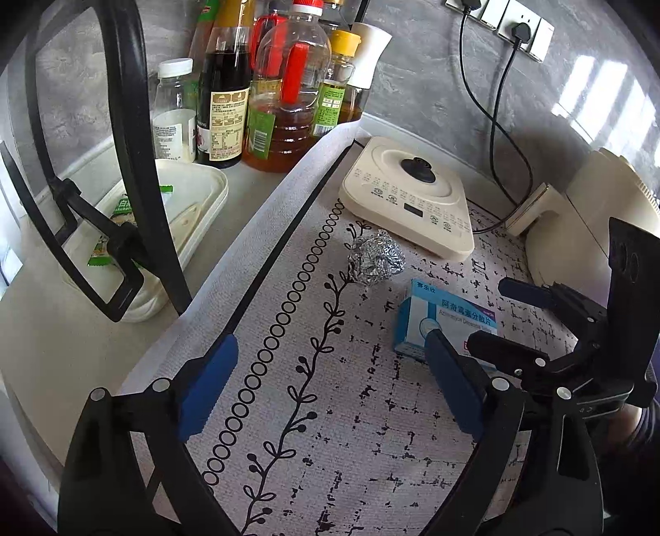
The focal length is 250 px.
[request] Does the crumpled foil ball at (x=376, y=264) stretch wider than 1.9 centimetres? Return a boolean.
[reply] true
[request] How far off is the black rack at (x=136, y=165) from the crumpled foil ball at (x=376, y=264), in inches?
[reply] 6.9
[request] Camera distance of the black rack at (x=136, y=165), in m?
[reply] 0.057
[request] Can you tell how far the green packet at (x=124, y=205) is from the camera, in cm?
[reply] 16.1
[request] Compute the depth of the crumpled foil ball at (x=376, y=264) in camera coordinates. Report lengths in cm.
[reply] 20.0
